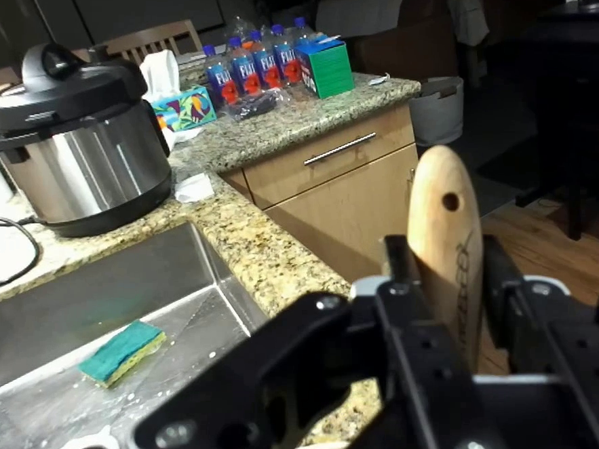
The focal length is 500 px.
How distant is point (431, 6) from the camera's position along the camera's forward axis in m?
2.977

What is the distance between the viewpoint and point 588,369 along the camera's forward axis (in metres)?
0.085

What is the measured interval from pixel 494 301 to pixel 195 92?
1293 millimetres

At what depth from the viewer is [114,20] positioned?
167.52 inches

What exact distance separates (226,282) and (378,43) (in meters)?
2.467

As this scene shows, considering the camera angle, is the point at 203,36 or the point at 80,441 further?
the point at 203,36

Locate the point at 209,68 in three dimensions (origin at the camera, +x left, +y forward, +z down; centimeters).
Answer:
(24.3, 139.4, -42.5)

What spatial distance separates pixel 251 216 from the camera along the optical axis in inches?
30.80

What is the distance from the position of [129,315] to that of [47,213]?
0.697 feet

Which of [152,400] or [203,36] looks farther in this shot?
[203,36]

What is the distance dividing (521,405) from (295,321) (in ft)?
0.168

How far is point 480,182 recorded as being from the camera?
240.2 cm

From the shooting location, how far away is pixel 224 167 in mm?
1076

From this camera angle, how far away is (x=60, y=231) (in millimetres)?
879

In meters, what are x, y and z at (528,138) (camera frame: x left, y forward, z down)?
(-1.285, 2.670, -0.483)

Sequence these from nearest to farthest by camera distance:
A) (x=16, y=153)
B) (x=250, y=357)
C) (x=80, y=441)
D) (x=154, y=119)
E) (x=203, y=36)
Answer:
(x=250, y=357)
(x=80, y=441)
(x=16, y=153)
(x=154, y=119)
(x=203, y=36)

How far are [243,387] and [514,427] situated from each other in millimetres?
49

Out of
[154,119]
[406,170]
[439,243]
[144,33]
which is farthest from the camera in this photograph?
[144,33]

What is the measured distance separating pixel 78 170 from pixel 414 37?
2.639 m

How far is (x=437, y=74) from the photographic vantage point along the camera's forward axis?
313.2cm

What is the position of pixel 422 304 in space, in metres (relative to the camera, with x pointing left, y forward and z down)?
(-0.031, 0.123, 0.020)

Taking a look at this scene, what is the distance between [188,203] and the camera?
0.897 metres

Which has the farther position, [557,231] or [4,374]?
[557,231]
